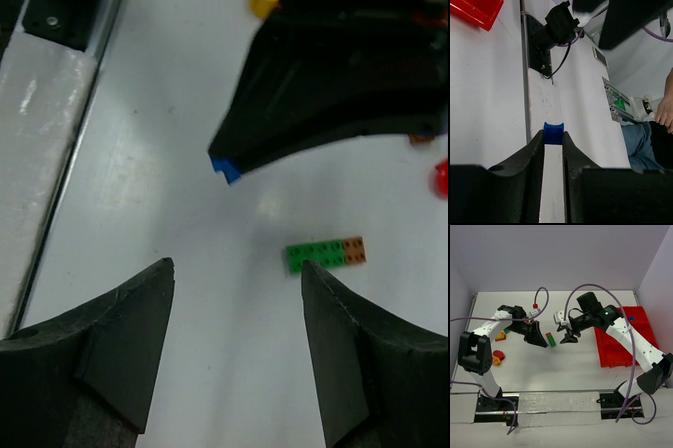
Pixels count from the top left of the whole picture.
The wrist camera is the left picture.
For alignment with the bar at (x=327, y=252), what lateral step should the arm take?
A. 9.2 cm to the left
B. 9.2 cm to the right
B

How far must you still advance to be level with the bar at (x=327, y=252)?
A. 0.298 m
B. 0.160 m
B

